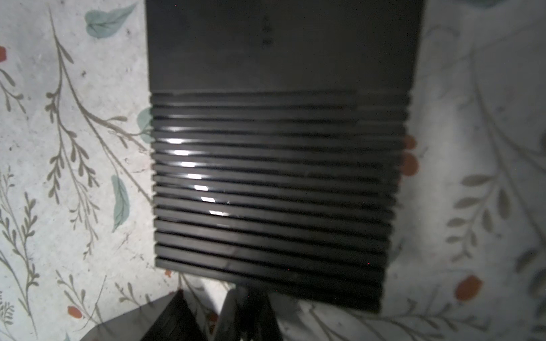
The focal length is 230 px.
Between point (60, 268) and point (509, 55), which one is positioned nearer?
point (509, 55)

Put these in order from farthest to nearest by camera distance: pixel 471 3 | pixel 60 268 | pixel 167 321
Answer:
pixel 60 268, pixel 167 321, pixel 471 3

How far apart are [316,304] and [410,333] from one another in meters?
0.03

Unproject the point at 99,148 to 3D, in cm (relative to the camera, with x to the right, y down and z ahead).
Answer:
(-8.0, -0.9, 9.6)

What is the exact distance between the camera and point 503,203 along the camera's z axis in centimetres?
7.6

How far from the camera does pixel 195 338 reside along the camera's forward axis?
9.8cm

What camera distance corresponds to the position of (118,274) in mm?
106

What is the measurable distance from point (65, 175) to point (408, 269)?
0.15 metres

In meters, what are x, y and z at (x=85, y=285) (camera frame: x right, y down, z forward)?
(-0.103, 0.059, 0.112)

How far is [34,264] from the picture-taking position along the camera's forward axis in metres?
0.12

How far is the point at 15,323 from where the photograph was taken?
12.8 centimetres

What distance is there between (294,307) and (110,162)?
0.10 metres

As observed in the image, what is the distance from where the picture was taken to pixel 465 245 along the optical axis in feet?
0.26

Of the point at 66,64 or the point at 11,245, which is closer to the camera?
the point at 66,64

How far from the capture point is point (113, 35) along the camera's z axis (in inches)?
3.40

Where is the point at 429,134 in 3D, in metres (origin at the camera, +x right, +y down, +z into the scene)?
(0.048, -0.010, 0.076)

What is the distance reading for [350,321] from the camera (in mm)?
90

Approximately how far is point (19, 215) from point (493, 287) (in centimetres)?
21.7

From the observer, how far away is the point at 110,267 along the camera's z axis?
0.11m

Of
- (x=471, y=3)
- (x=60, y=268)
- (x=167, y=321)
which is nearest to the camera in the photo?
(x=471, y=3)

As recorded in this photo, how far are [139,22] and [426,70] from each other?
0.10m
